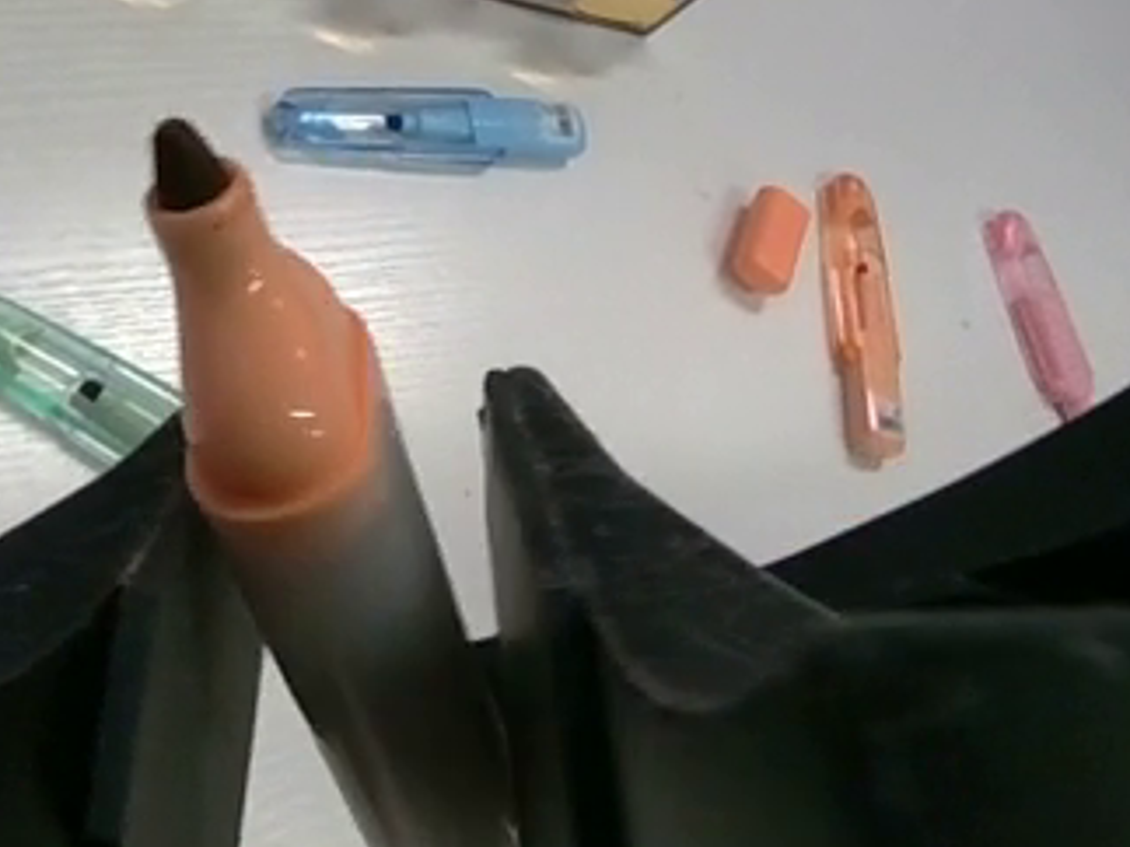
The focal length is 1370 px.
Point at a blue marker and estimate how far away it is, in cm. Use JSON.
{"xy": [460, 131], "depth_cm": 46.8}
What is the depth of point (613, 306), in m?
0.49
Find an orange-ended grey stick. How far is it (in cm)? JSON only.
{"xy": [302, 481], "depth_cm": 9.5}
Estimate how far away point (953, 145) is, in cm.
62.2
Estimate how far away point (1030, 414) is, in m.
0.58
